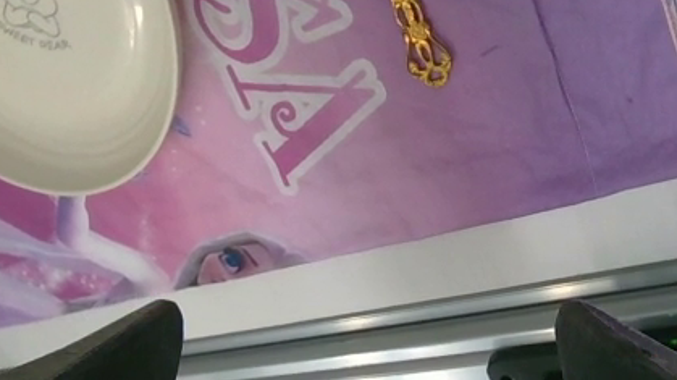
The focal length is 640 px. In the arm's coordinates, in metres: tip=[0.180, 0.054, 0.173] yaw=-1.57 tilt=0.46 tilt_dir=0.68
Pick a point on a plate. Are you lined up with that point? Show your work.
Plate: at (21, 29)
Where the gripper would land: (479, 96)
Offset right in the picture ≈ -0.242 m
Offset up in the picture ≈ 0.012 m
Picture right, in the arm's axes = (cos(yaw), sin(yaw)) = (cos(-1.57), sin(-1.57)) = (0.001, -1.000)
Picture up, in the arm's axes = (-sin(yaw), cos(yaw)) = (1.000, 0.001)
Move = offset right * picture right + offset up * picture up = -0.242 * (0.001, -1.000) + 0.012 * (1.000, 0.001) = (0.012, 0.242) m
New position = tip + move = (0.180, 0.054) + (0.012, 0.242) = (0.192, 0.296) m
Length of the move = sqrt(0.012^2 + 0.242^2) = 0.242 m
Lined up (within 0.02 m)? 0.242 >= 0.02, so no
